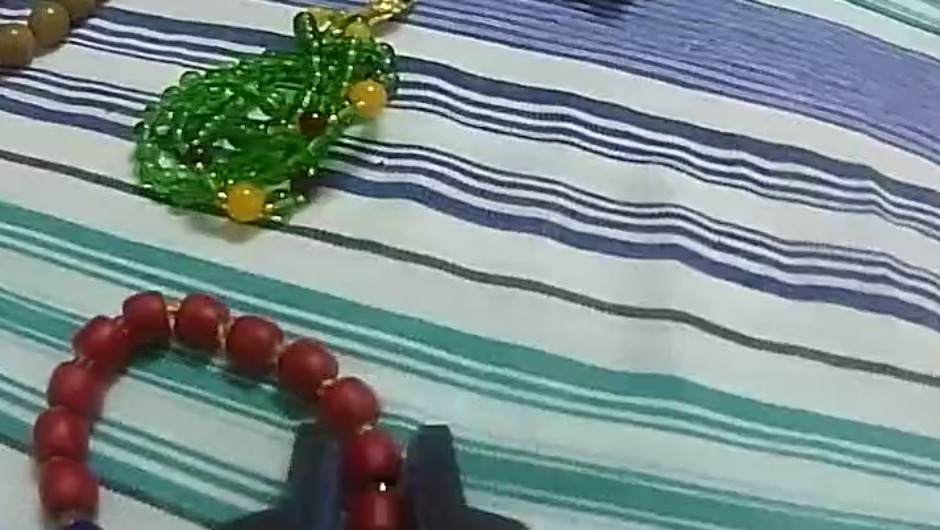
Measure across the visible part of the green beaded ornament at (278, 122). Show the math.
Actual span ≈ 6.2 cm
Opposite edges: (148, 191), (395, 61)
Span in the image = sqrt((395 - 148)^2 + (191 - 61)^2) = 279 px
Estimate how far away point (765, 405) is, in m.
0.13
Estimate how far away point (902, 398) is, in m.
0.13
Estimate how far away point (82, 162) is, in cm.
17.1
